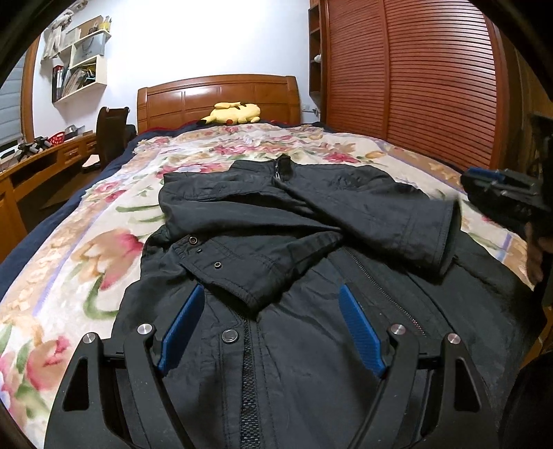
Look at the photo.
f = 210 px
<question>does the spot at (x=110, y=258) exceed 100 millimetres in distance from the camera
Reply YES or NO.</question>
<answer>YES</answer>
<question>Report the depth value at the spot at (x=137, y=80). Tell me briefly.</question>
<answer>It's roughly 1203 millimetres from the lens.</answer>
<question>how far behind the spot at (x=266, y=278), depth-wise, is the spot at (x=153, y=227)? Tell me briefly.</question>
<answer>Approximately 128 millimetres.</answer>
